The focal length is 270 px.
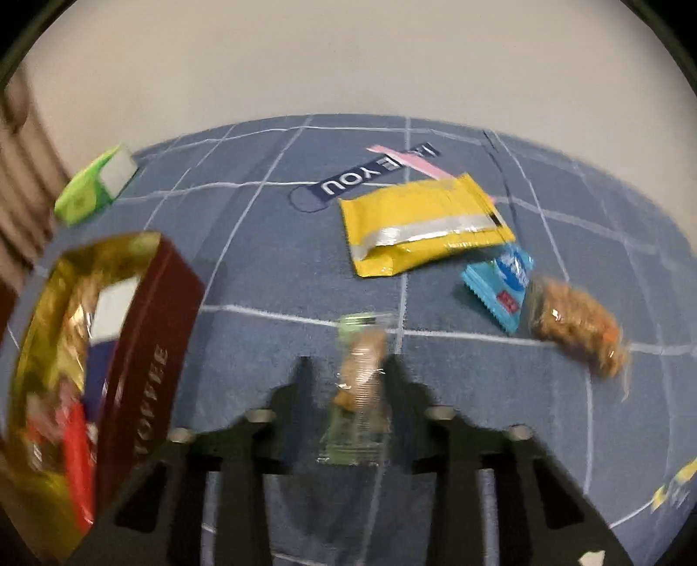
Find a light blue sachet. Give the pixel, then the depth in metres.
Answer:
(501, 284), 0.132 metres

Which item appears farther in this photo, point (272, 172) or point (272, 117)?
point (272, 117)

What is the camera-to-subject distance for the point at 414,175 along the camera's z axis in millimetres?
215

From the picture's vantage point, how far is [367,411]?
0.110 m

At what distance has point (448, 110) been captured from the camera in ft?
0.896

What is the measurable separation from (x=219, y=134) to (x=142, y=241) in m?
0.285

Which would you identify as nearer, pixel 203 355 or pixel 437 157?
pixel 203 355

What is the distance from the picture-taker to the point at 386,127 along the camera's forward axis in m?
0.275

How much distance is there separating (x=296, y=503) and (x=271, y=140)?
34.4cm

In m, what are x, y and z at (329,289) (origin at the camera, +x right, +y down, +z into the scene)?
(-0.010, -0.004, 0.158)

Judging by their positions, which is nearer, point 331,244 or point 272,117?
point 331,244

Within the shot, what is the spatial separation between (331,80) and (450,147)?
182 millimetres

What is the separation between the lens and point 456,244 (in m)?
0.146

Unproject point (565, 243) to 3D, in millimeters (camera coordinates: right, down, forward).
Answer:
(183, -45, 167)

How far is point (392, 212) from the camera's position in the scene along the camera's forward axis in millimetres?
164

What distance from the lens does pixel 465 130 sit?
0.894 ft

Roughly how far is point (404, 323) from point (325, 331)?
4.3 cm

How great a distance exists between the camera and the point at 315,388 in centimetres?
12.8
